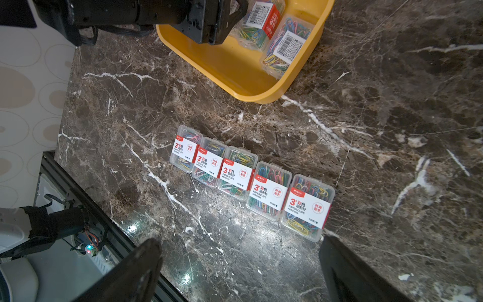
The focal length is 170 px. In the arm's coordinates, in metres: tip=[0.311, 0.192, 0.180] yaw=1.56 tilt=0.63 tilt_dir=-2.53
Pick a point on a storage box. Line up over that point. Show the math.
Storage box: pixel (235, 78)
Going straight down, the gripper lands at: (283, 194)
Gap right in the image ≈ -0.081 m
Gap up in the image ≈ 0.169 m
Image right, in the arm's axes = (cos(yaw), sin(yaw)) = (cos(1.56), sin(1.56)) = (0.011, 1.000)
Image up, in the arm's axes = (-sin(yaw), cos(yaw)) = (-1.000, 0.011)
Move = gap right * image right + gap up * image up = -0.081 * (0.011, 1.000) + 0.169 * (-1.000, 0.011) = (-0.170, -0.079) m
Goal = tip + move = (0.311, 0.192) + (-0.170, -0.079) = (0.141, 0.113) m
Length of the move = sqrt((-0.170)^2 + (-0.079)^2) = 0.187 m
Lined up before the move (within 0.02 m)? 0.187 >= 0.02, so no
